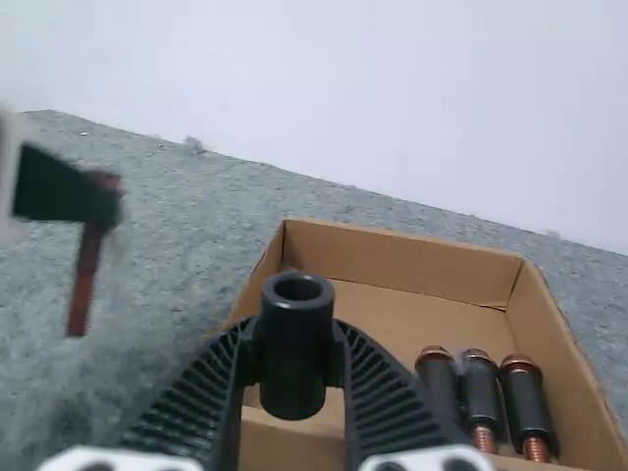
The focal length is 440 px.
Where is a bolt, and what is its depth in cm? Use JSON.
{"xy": [533, 434], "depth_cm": 19.0}
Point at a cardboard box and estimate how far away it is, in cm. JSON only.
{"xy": [415, 291], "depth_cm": 29.3}
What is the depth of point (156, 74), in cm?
49.6
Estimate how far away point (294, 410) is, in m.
0.111
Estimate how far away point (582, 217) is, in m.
0.382
